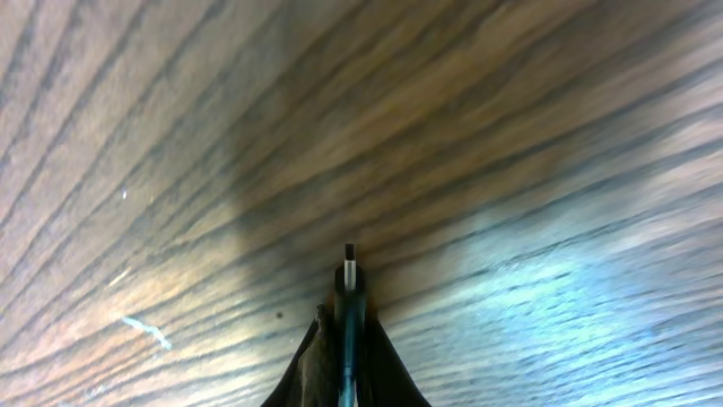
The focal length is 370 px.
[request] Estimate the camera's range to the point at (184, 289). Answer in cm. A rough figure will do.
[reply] The depth is 10 centimetres.
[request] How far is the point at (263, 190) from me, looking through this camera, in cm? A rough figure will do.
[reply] Around 8 centimetres.
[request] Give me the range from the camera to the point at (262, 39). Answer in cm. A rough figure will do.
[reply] The camera is 7 centimetres from the point at (262, 39).
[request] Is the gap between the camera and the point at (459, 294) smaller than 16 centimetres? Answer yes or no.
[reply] Yes
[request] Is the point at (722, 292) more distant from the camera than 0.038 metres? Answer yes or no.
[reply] Yes
